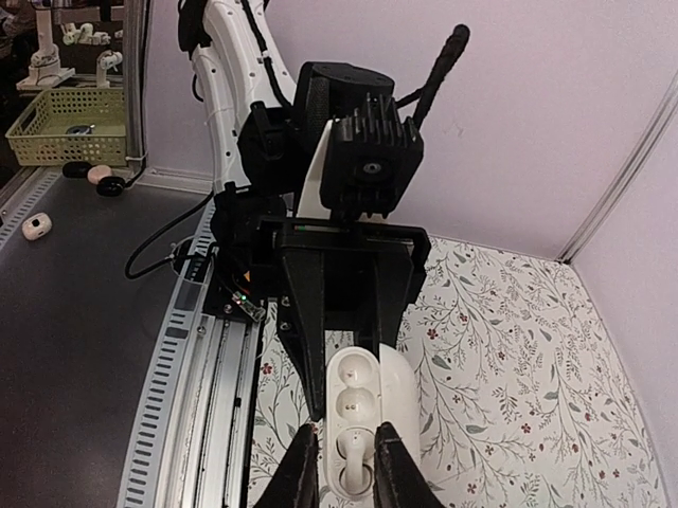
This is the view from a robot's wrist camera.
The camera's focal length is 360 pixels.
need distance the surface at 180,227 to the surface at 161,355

23.4 centimeters.

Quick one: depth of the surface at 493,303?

60.7 centimeters.

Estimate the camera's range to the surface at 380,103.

12.9 centimeters.

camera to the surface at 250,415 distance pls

37.8 centimeters.

